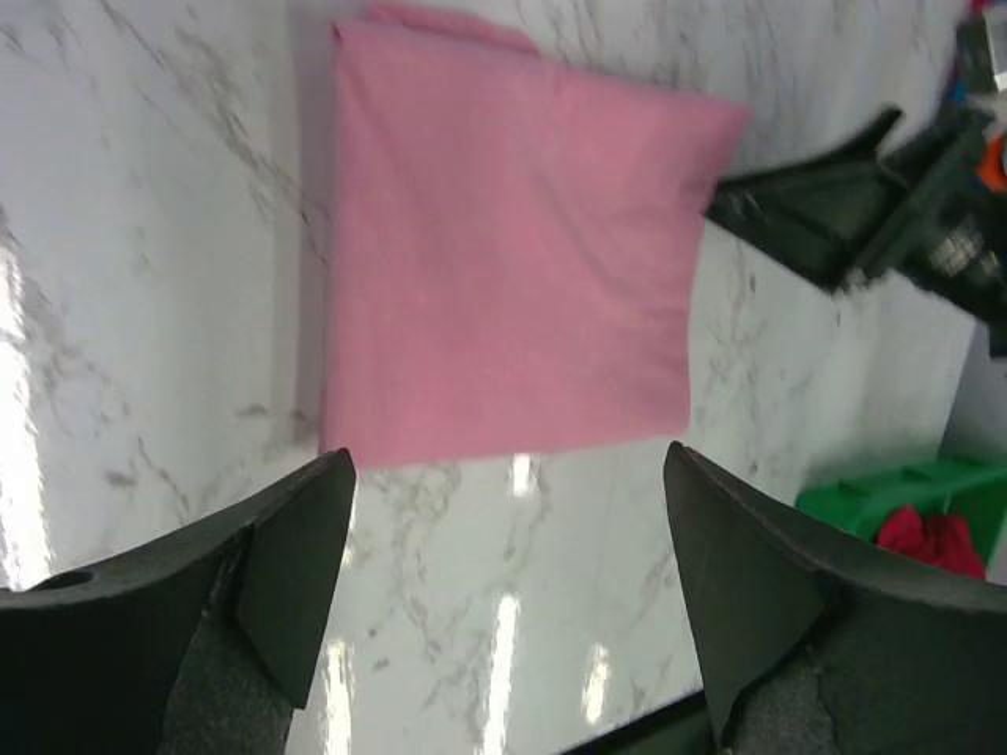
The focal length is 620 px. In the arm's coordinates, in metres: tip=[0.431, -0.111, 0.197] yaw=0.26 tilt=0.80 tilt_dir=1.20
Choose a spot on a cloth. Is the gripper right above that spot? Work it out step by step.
Cloth: pixel (523, 195)
Spot straight below the gripper: (313, 337)
Error right in the picture ≈ 0.106 m
Error up in the picture ≈ 0.067 m
Picture right, in the arm's axes = (cos(yaw), sin(yaw)) = (cos(0.26), sin(0.26)) = (0.966, 0.257)
Picture up, in the arm's axes = (-sin(yaw), cos(yaw)) = (-0.257, 0.966)
Move = error right × picture right + error up × picture up = 0.106 × (0.966, 0.257) + 0.067 × (-0.257, 0.966) = (0.085, 0.092) m
Target = tip + move = (0.431, -0.111) + (0.085, 0.092) = (0.516, -0.019) m
Length of the move = √(0.085² + 0.092²) = 0.125 m
Lined up (within 0.02 m)? 0.125 ≥ 0.02, so no
